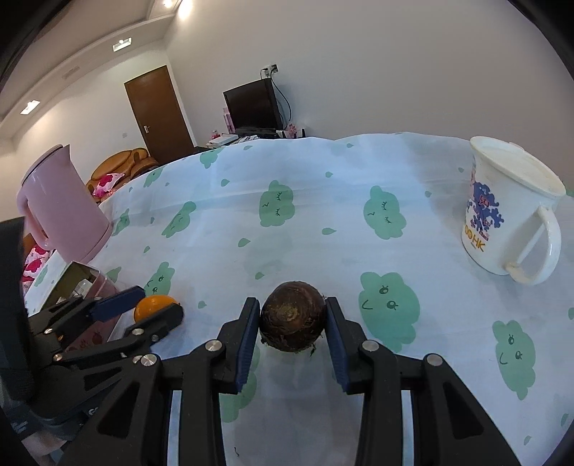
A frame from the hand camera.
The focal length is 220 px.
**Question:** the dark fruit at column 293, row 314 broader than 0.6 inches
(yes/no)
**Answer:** yes

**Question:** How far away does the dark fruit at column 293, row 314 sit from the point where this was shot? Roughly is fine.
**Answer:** approximately 4 inches

